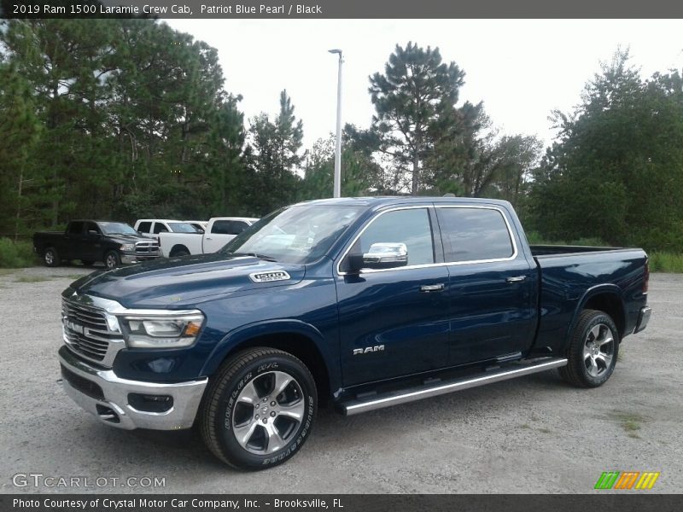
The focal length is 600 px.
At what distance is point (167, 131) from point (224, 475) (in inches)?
1366

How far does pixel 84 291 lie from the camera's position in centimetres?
419

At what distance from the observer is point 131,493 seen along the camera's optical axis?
369cm

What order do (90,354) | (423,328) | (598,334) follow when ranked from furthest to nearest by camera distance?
(598,334) > (423,328) > (90,354)

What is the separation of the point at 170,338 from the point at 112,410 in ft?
1.93

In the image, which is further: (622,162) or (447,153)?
(447,153)

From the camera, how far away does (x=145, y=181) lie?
1185 inches

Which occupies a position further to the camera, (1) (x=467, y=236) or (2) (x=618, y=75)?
(2) (x=618, y=75)

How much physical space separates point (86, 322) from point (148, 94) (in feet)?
92.6

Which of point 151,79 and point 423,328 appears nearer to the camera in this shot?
point 423,328

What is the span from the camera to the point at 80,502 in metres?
3.56

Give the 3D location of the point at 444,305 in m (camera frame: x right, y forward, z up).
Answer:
(0.84, 4.88, -0.40)

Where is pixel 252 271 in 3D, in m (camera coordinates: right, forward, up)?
(-0.63, 4.20, -0.11)

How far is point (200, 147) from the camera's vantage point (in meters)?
35.4

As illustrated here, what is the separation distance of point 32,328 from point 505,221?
718 cm

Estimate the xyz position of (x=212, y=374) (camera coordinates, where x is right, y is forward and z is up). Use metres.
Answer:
(-0.83, 3.82, -0.76)

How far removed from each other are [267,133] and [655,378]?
3042 cm

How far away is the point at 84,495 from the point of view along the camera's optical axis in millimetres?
3650

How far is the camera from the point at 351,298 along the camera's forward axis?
4.39 meters

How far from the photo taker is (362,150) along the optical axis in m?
39.3

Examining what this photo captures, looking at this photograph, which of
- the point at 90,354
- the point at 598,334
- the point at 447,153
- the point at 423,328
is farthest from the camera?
the point at 447,153

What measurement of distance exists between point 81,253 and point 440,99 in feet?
83.3

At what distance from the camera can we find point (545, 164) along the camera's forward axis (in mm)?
34781
